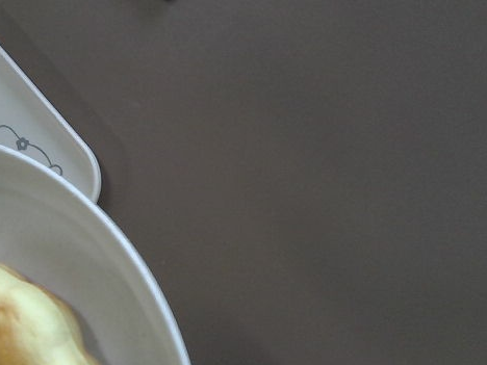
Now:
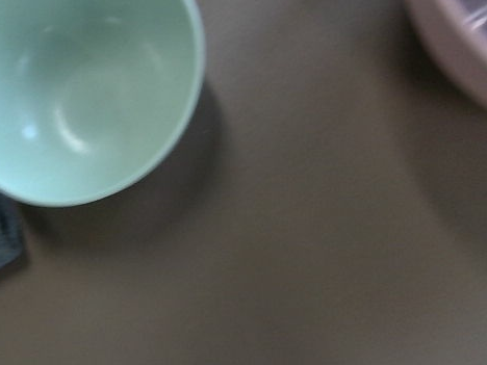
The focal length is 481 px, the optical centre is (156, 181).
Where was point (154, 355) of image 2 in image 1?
out of view
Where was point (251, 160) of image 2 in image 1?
out of view
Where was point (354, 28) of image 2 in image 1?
out of view
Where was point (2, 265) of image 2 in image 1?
out of view
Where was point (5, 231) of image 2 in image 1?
out of view
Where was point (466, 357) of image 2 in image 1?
out of view
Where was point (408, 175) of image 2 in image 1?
out of view
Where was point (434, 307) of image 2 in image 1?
out of view
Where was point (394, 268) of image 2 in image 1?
out of view
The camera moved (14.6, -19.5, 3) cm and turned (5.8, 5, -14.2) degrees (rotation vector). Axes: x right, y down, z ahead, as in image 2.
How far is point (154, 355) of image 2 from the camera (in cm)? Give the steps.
Same point in image 1: out of view, so can't triangulate
Depth by eye ≈ 26.2 cm
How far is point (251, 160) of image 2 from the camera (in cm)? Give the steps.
Same point in image 1: out of view, so can't triangulate
Depth by eye ≈ 26.4 cm
